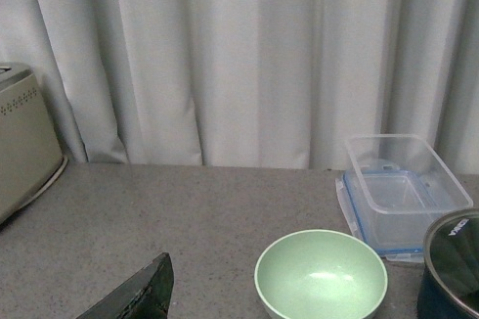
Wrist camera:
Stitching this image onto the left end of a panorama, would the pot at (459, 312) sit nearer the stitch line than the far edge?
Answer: yes
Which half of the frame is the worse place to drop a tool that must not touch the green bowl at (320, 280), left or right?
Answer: right
